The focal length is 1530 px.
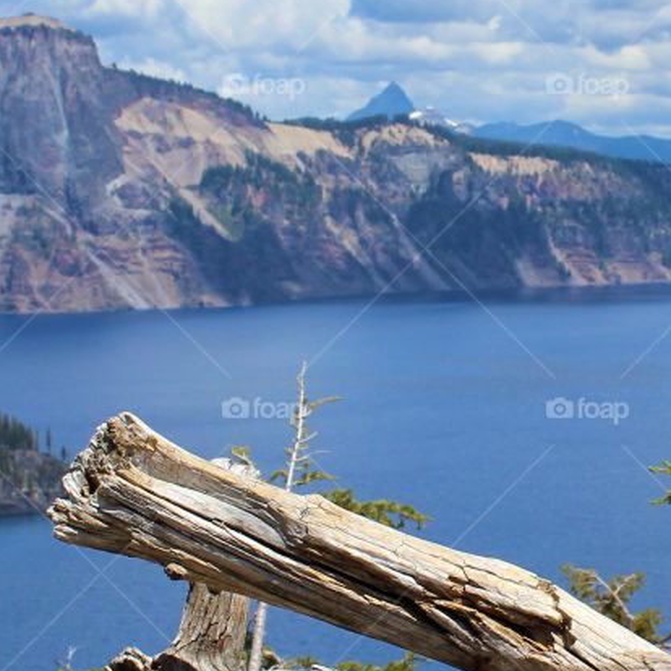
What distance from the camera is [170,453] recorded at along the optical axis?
819 centimetres

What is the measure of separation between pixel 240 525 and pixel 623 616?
28.6 ft

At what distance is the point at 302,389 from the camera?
18.1 m

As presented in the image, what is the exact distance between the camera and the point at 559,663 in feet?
25.8

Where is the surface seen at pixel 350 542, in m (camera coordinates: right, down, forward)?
(0.08, 1.08, 8.00)

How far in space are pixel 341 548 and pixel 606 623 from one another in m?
1.45

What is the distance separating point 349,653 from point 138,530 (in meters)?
38.0

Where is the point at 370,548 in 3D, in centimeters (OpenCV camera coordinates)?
(18, 112, 800)

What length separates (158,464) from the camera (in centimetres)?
826

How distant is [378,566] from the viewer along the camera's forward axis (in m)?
7.94

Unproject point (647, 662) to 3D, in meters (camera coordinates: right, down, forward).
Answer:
(1.58, 1.67, 7.89)

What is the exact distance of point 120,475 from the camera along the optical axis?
26.7 feet

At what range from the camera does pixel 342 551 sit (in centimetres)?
797

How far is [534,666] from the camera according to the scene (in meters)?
7.89

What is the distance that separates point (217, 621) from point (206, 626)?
0.08 metres

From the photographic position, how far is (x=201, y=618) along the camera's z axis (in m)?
10.0

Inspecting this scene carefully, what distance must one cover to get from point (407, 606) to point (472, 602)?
34cm
